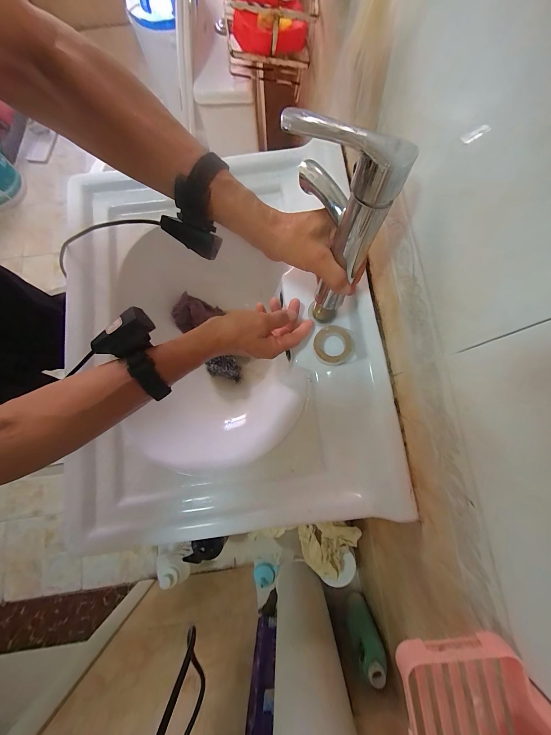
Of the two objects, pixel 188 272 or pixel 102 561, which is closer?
pixel 188 272

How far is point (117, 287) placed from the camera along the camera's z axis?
48.2cm

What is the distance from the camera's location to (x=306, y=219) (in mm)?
302

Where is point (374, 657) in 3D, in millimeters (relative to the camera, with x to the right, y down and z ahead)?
(207, 603, 522)

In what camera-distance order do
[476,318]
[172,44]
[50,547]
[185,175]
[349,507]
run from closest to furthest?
1. [476,318]
2. [185,175]
3. [349,507]
4. [172,44]
5. [50,547]

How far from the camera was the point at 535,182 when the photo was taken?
141mm

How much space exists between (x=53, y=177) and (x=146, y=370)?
1901 millimetres

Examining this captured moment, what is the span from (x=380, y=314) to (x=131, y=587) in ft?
4.60

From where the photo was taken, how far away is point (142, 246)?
0.48 meters

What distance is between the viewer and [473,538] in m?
0.22

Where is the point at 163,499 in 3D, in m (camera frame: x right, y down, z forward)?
(-0.162, 0.193, 0.377)

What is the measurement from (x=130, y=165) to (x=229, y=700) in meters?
1.00

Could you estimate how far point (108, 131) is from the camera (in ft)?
0.86

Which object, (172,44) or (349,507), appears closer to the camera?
(349,507)

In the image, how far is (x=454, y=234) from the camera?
20.7 centimetres

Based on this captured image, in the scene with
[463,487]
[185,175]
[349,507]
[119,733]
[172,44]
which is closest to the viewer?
[463,487]

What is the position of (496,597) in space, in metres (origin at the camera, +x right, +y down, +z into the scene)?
(0.182, 0.190, 0.205)

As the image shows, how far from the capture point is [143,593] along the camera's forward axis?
95.7 centimetres

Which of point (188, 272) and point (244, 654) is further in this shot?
point (244, 654)

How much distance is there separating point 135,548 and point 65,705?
442 millimetres

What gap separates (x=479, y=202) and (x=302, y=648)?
751 millimetres

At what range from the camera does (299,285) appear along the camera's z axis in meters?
0.45

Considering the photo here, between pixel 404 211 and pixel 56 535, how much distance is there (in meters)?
1.60
